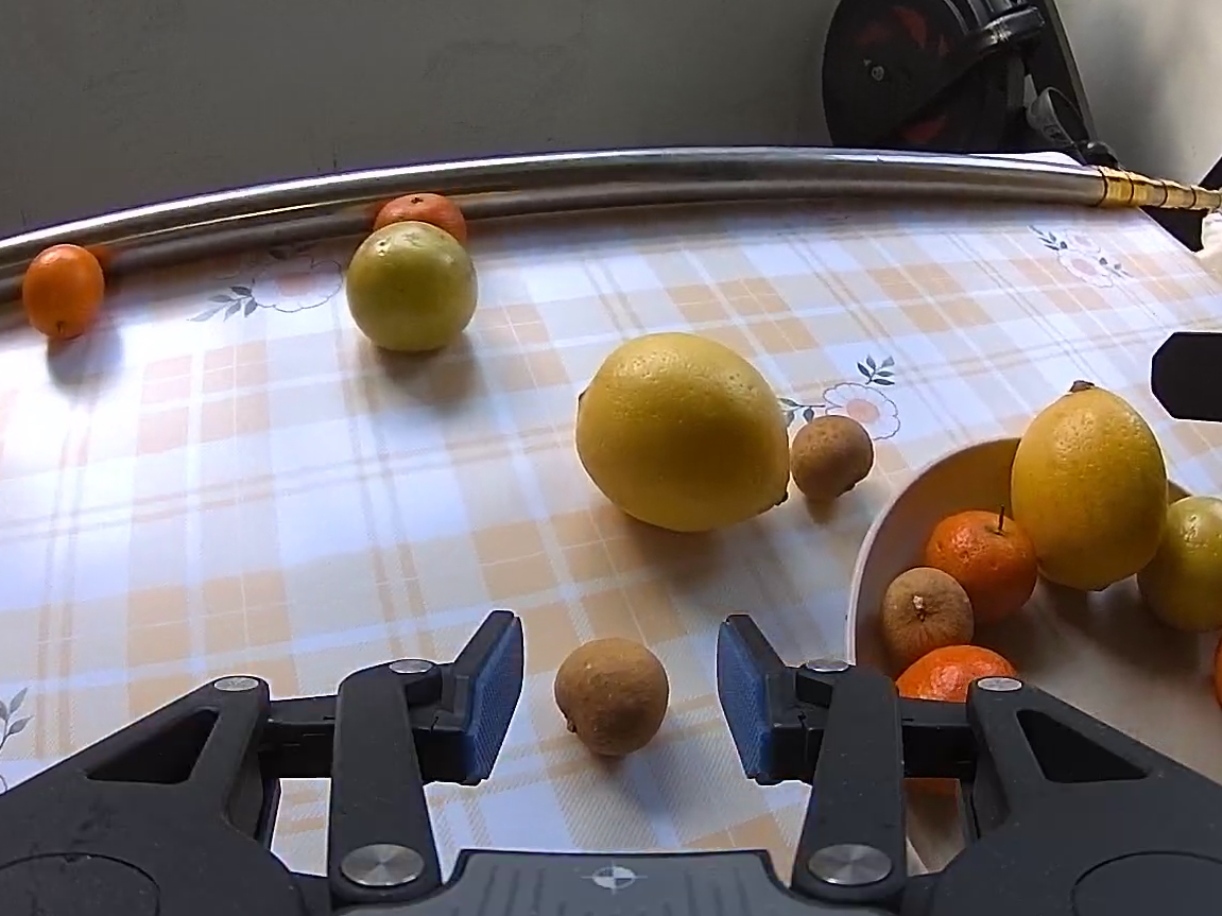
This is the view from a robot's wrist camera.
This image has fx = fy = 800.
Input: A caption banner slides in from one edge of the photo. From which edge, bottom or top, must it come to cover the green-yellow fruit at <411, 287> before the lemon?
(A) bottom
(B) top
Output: (B)
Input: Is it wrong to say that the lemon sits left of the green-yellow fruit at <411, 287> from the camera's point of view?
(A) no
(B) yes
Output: (B)
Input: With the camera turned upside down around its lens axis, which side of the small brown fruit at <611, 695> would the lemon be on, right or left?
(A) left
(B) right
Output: (A)
